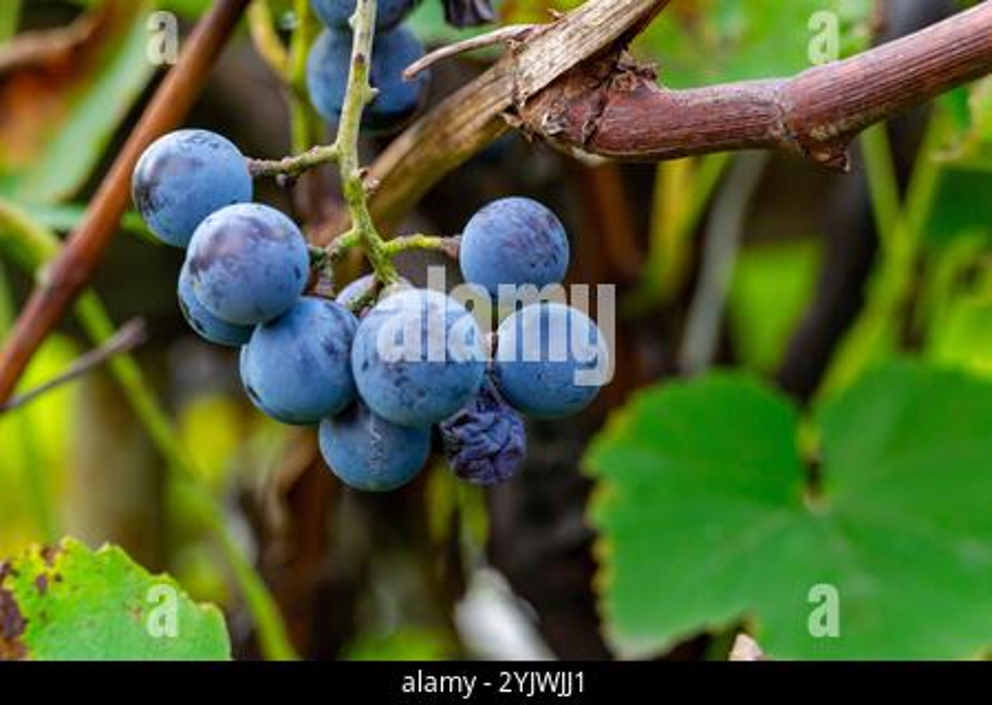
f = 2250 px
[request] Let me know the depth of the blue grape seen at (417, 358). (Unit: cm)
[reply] 25.3 centimetres
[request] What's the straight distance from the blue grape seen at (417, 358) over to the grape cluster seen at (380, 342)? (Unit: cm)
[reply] 0.5 centimetres
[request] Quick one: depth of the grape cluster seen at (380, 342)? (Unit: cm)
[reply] 25.5 centimetres
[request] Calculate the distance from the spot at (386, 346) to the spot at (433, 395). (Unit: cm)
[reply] 0.8 centimetres
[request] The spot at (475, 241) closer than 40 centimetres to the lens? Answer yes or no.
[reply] yes
